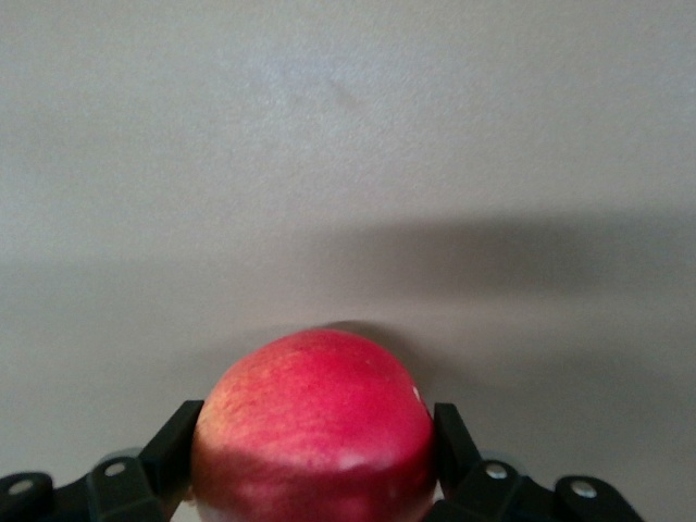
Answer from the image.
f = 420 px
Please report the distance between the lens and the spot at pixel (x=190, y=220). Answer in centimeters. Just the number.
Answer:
16.9
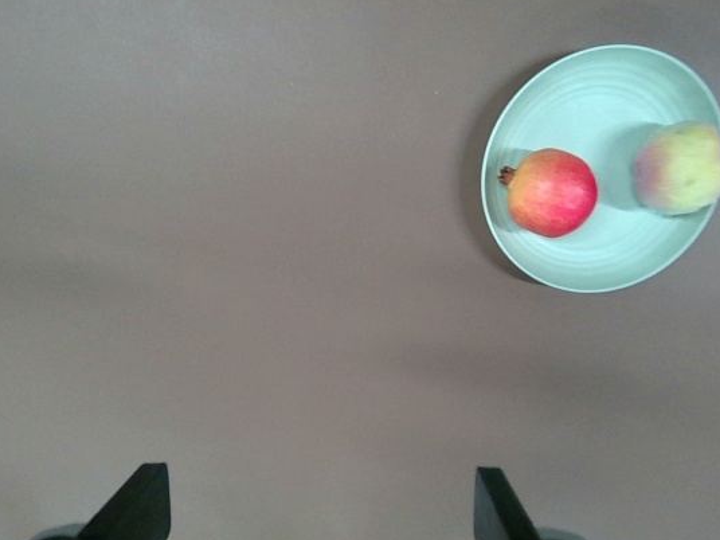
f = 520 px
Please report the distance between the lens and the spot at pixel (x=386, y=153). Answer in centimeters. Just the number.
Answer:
50.5
